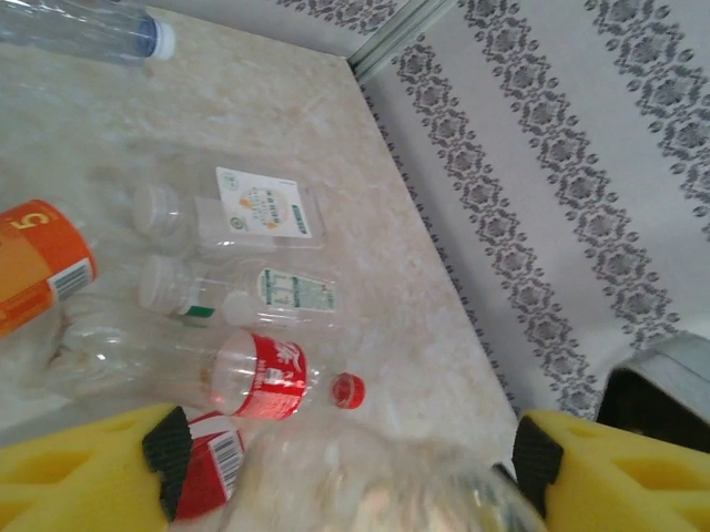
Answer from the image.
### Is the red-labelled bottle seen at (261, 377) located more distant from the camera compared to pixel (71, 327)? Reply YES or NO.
YES.

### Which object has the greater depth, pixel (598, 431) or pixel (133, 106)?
Pixel (133, 106).

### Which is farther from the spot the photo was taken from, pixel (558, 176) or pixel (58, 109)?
Pixel (558, 176).

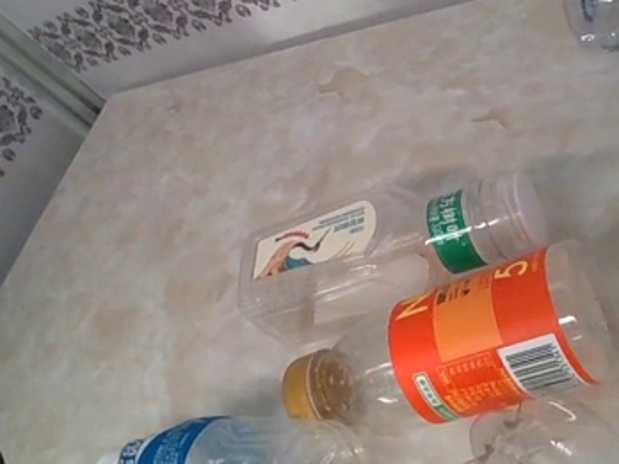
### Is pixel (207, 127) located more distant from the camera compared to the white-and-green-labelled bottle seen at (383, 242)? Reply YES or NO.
YES.

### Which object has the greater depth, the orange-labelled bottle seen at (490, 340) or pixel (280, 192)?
Pixel (280, 192).

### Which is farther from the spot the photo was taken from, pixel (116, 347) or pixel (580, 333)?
Pixel (116, 347).

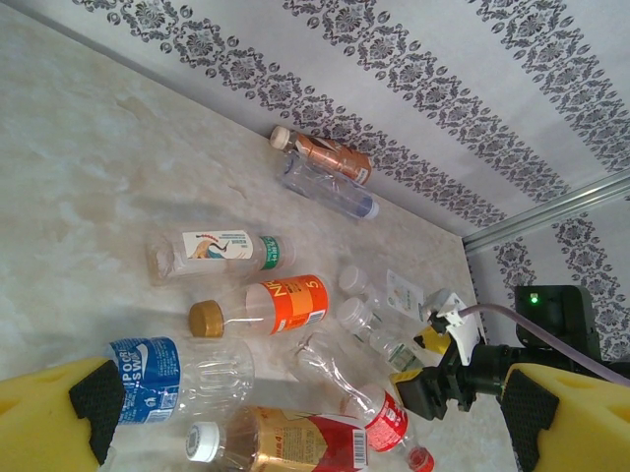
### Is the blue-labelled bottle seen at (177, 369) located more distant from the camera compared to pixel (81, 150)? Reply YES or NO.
NO.

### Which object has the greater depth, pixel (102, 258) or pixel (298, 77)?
Pixel (298, 77).

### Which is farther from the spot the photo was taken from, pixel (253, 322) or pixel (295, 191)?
Pixel (295, 191).

